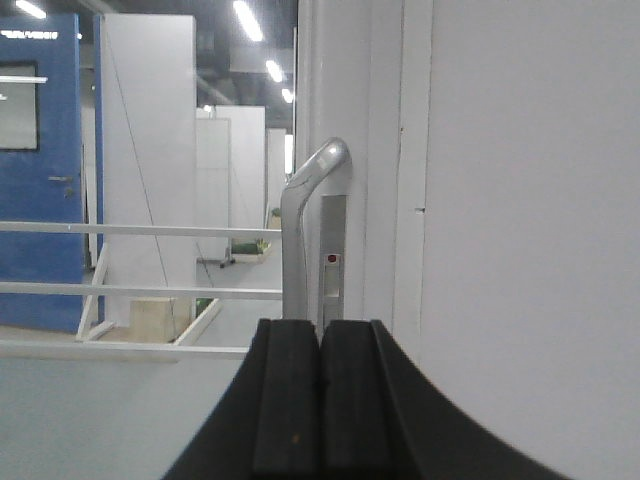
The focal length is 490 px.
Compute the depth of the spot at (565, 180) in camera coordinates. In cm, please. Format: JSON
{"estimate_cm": 53.0}
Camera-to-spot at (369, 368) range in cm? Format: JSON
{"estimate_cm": 10.0}
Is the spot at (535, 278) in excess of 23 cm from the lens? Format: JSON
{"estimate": true}
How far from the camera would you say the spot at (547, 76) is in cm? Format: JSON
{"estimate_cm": 52.1}
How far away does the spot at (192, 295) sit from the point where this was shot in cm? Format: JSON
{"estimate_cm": 55.7}
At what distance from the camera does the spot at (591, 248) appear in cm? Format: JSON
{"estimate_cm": 53.6}
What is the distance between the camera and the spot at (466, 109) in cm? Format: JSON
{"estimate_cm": 52.5}
